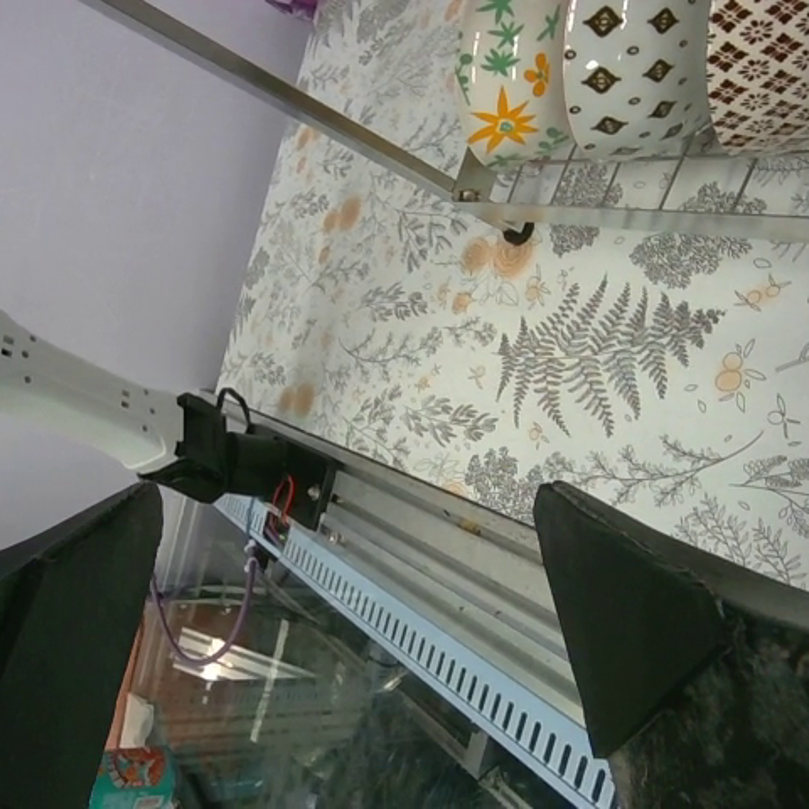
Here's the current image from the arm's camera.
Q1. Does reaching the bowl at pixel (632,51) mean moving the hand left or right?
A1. right

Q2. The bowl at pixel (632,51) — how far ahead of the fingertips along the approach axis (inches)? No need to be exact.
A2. 8 inches

